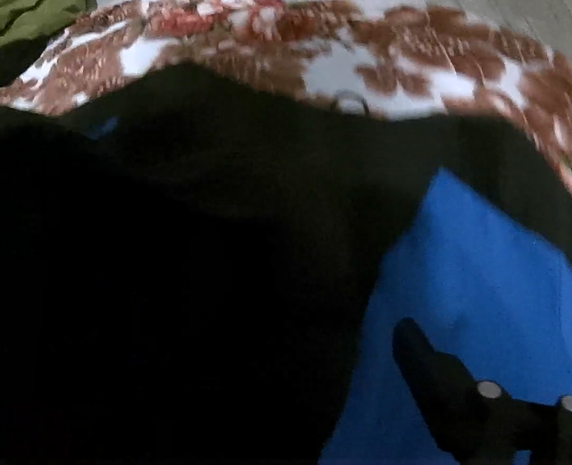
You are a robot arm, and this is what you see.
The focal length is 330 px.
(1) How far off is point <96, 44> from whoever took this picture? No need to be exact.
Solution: 16 in.
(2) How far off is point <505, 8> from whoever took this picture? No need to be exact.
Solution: 11 in.
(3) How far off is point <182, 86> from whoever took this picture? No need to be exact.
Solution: 9 in.
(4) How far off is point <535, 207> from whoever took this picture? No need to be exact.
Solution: 8 in.
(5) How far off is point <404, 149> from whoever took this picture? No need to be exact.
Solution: 8 in.
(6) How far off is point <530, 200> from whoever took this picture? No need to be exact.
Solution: 8 in.
